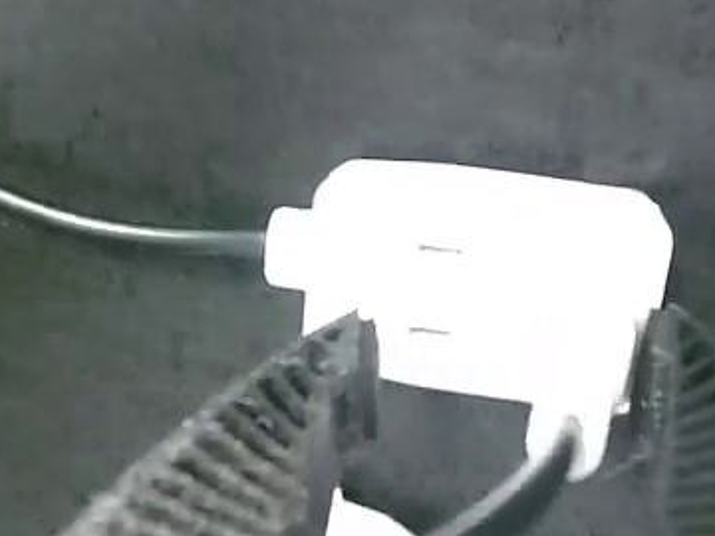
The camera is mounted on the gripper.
So how far away from us is the outlet socket at 479,267 in this picture? In cm, please.
12.4 cm
Depth of the surface at 696,231 from the viewer? In cm, please.
13.1 cm
For the log: distance between the outlet socket at 479,267 and the surface at 592,68? In cm, please.
3.4 cm
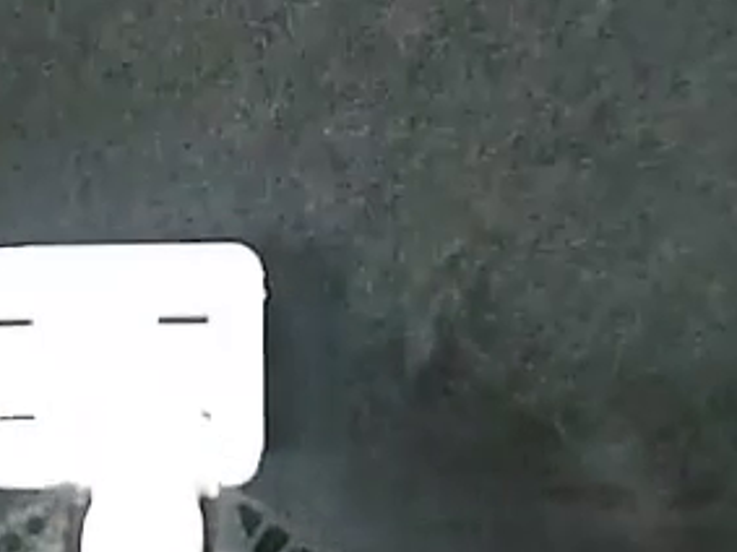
So how far away from us is the surface at 373,365 in this picture? In cm, please.
16.3 cm
Depth of the white outlet socket at 61,365 from the viewer? In cm, please.
14.1 cm
For the log: distance between the surface at 444,66 and the white outlet socket at 61,365? In cm, please.
6.4 cm
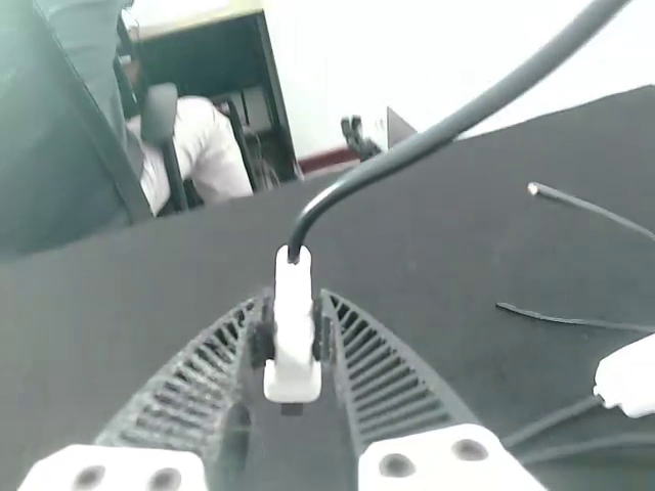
So how far away from us is the small white plug at 294,349 in this picture? In cm, please.
12.8 cm
Depth of the surface at 417,427 from the viewer? In cm, please.
8.5 cm
For the log: distance between the surface at 291,429 and the small white plug at 294,349? In cm, please.
15.7 cm
